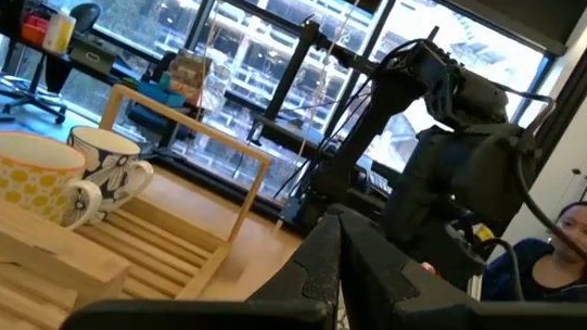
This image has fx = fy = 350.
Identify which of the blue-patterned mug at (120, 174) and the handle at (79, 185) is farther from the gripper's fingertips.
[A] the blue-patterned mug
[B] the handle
A
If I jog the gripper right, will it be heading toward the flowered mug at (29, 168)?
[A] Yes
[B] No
B
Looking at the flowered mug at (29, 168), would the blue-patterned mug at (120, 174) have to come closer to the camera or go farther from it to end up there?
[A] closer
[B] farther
A
